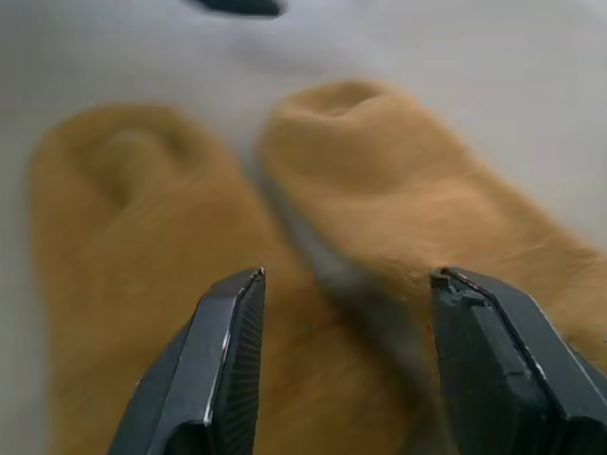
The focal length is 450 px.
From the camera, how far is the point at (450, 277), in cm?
I'd estimate 9.3 cm.
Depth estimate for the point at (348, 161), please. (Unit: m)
I'd estimate 0.151 m.
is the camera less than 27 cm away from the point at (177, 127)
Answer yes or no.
Yes.
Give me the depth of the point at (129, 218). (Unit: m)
Estimated at 0.126 m.
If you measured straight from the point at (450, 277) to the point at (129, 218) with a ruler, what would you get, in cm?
Around 8.7 cm.
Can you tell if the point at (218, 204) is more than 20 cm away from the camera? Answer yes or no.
No.
